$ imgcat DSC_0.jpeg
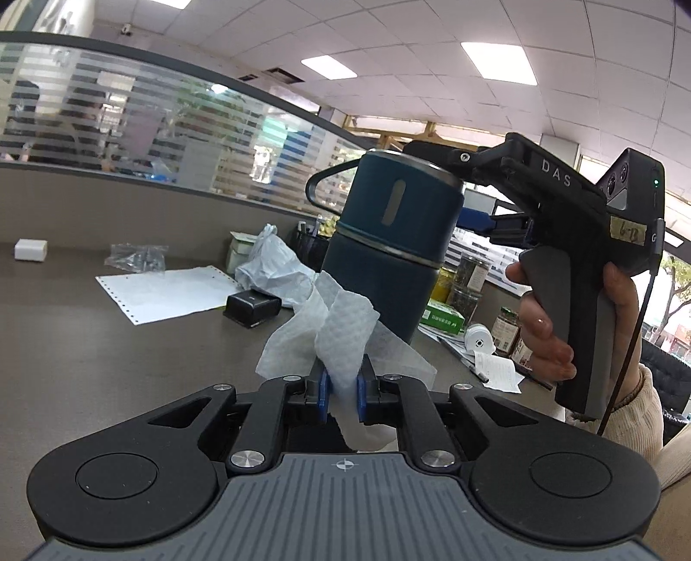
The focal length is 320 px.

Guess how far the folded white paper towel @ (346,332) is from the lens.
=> 12.4 centimetres.
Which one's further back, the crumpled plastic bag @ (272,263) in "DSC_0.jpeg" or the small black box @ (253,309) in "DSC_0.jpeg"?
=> The crumpled plastic bag.
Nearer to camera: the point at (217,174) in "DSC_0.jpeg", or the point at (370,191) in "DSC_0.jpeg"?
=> The point at (370,191) in "DSC_0.jpeg".
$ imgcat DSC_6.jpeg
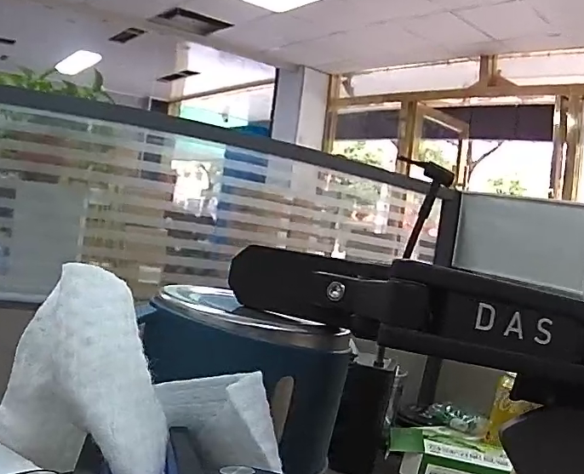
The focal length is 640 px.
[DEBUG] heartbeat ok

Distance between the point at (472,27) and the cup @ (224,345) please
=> 436.9 centimetres.
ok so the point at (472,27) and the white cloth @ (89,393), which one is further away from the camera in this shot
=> The point at (472,27).
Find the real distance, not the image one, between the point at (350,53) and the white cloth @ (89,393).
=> 523.4 centimetres.
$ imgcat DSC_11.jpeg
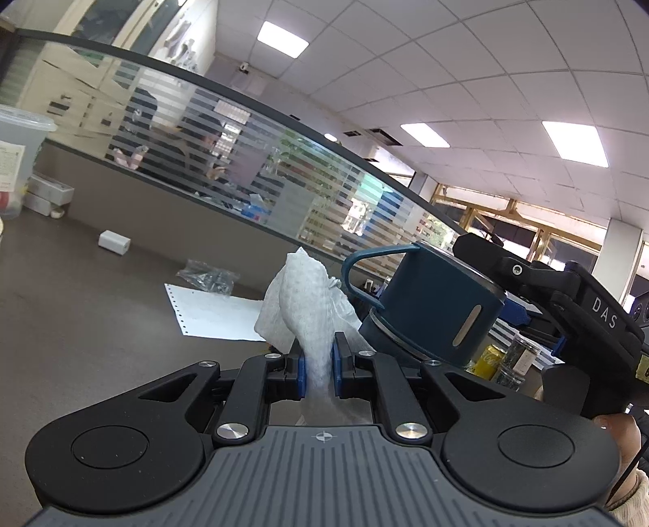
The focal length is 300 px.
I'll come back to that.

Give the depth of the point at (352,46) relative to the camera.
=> 234.0 centimetres.
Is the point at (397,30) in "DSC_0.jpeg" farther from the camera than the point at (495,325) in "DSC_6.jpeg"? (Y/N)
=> Y.
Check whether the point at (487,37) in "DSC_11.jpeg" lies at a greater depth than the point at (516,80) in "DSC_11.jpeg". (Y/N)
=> N.
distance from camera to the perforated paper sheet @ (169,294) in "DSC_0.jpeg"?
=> 39.3 centimetres.
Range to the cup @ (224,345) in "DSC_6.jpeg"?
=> 15.6 centimetres.
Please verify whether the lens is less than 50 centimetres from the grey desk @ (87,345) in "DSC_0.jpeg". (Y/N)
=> Y.
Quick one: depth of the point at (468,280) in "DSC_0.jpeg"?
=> 74.6 centimetres.
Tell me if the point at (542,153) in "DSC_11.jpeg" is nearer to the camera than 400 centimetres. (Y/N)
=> Y.
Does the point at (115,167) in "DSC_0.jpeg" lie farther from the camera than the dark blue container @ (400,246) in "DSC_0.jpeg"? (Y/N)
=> Y.
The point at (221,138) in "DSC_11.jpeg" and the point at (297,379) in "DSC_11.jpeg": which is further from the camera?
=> The point at (221,138) in "DSC_11.jpeg".
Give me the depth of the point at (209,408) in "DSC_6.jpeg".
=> 12.7 centimetres.
